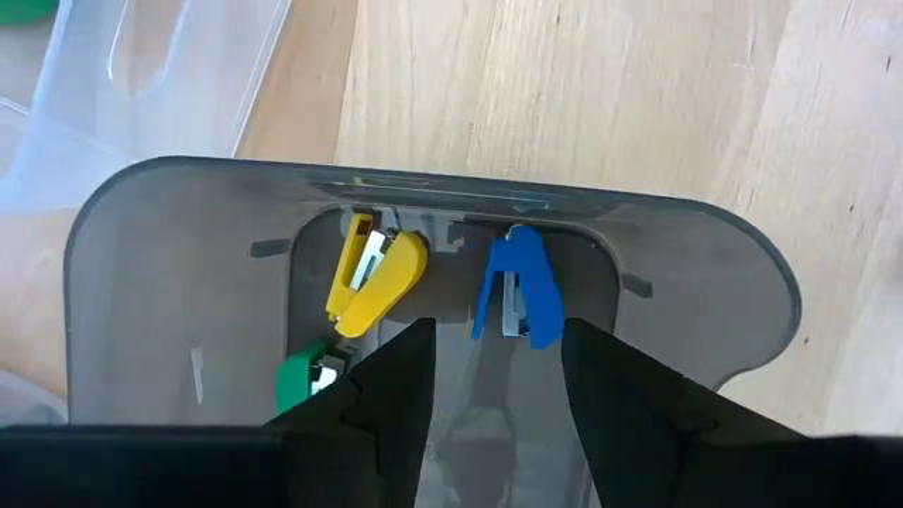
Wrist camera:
Does the blue stapler at [534, 305] fall inside a 0.8 centimetres band around the gripper's pointing axis? (Note: this means at most that distance away.)
Answer: Nope.
Measured from the gripper's fingertips, which is closer: the small yellow stapler at [381, 267] or the grey bin at [205, 240]?
Answer: The small yellow stapler.
